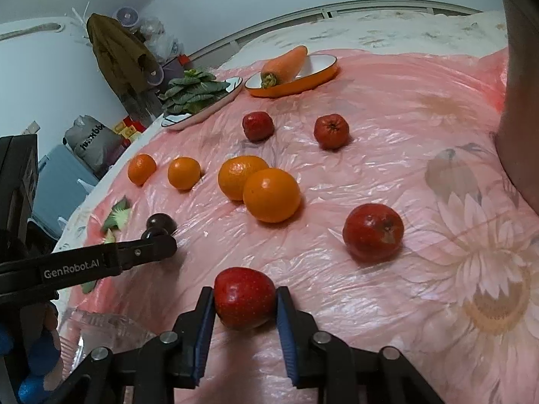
Spin the picture a full turn in its own plane. Which side of the red fruit seen at 245,293 is the dark purple fruit seen at 159,219 on then, right or left?
A) right
B) left
B

Compared with the red fruit seen at 245,293, does the dark purple fruit seen at 159,219 have more room between it and the photo's top edge?
A) yes
B) no
B

With the least rotation, the arm should get the dark purple fruit seen at 159,219 off the edge of the image. Should the camera yaw right or left?
A) left
B) right
B

If y increases upward from the bottom of the image, is the y of the red fruit seen at 245,293 minus the y of the dark purple fruit seen at 159,219 positive or negative?
A) positive
B) negative
B

A robot ignoring depth compares the image sizes of the dark purple fruit seen at 159,219 and the red fruit seen at 245,293. Would it overestimate or underestimate the true size of the dark purple fruit seen at 159,219 relative to the red fruit seen at 245,293?
A) overestimate
B) underestimate
B

